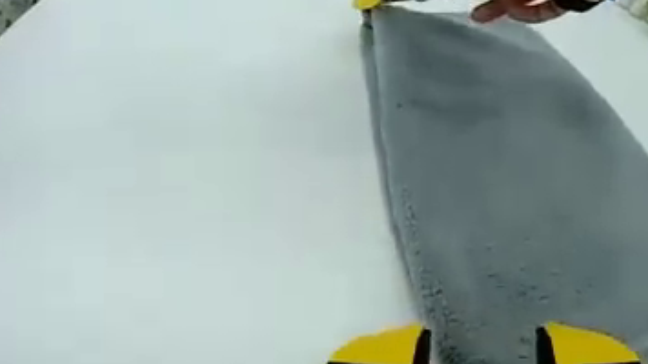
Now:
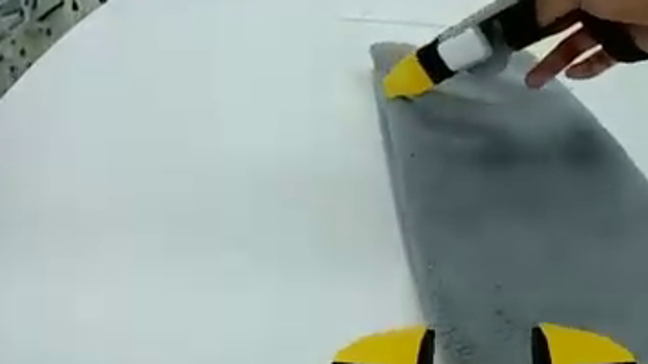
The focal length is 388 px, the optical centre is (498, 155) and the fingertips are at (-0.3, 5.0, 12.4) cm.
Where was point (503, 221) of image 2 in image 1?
[492, 177]
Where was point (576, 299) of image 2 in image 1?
[570, 264]
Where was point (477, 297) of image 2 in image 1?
[466, 258]
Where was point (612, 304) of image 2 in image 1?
[608, 272]
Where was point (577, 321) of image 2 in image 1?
[575, 299]
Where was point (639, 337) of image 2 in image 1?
[637, 310]
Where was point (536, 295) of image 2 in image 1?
[528, 258]
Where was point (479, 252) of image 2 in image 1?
[467, 209]
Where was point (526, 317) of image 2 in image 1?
[519, 282]
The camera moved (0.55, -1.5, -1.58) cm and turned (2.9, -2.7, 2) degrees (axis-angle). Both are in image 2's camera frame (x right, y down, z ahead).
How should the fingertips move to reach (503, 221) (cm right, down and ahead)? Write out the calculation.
Match in image 1: (492, 177)
Lens distortion: small
Corrected for the turn = (492, 177) rotated by (-2.9, 2.7, -2) degrees = (511, 197)
Disparity in y = 197 - 221 = -24 px
Pixels from centre = 197 - 155 = 42 px
Depth = (focal length * move down - pixels from centre * move ahead) / disparity = (388 * (-1.5) - 42 * (-1.58)) / (-24) = (-582 - (-66.36)) / (-24) = -515.64 / (-24) = 21.5 cm
Right of the camera = (x - centre x) * depth / focal length = (503 - 498) * 21.5 / 388 = 0.3 cm
Down from the camera = (y - centre y) * depth / focal length = (221 - 155) * 21.5 / 388 = 3.7 cm
From the fingertips = (right, down, depth) - fingertips = (0.3, 3.7, 21.5) - (-0.3, 5.0, 12.4) = (0.6, -1.3, 9.1) cm
Would the fingertips close on that exact spot? no
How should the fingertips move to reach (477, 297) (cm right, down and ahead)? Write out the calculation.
Match in image 1: (466, 258)
Lens distortion: too large to triangulate
Depth ≈ 17.4 cm
Right of the camera ≈ -1.0 cm
Down from the camera ≈ 6.7 cm
From the fingertips = (right, down, depth) - fingertips = (-1.0, 6.7, 17.4) - (-0.3, 5.0, 12.4) = (-0.7, 1.7, 5.0) cm
Would the fingertips close on that exact spot? no
